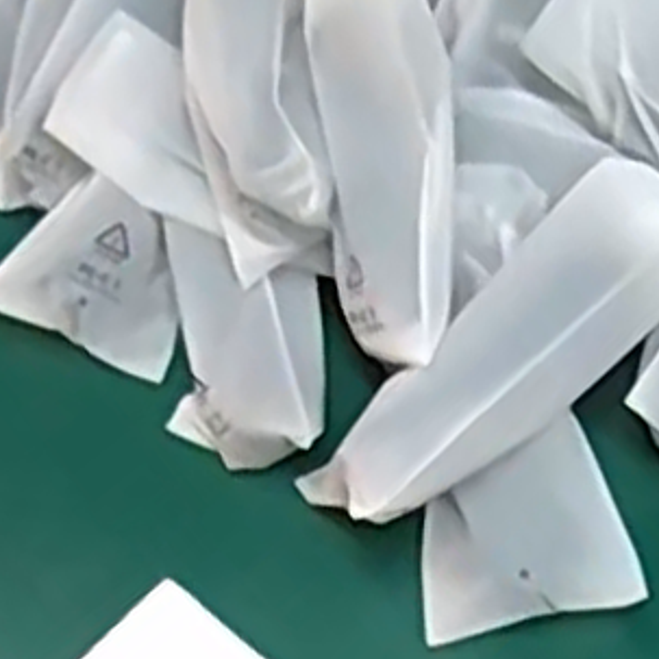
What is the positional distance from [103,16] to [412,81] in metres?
0.115

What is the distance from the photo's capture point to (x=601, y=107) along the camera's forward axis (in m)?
0.452

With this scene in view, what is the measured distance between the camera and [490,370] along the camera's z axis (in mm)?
419

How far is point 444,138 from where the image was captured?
0.438 meters

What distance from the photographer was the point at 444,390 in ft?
1.374

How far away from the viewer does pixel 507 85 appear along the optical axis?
475 millimetres

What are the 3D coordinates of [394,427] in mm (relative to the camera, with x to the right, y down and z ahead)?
(19, 28, 412)

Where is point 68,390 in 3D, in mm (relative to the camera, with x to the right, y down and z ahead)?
(-85, 20, 470)

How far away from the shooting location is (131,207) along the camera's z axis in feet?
1.552

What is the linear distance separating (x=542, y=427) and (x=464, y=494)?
0.032 meters

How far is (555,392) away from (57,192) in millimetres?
181

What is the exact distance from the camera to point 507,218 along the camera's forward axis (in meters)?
0.460

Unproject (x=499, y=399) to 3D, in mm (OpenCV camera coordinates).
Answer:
(49, 20, 411)

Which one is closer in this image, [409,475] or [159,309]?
[409,475]

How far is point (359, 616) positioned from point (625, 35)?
0.641 feet

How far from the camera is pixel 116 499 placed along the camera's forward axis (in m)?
0.450

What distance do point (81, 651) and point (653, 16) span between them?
256 mm

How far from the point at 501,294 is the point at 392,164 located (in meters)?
0.052

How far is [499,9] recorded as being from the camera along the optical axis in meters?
0.478
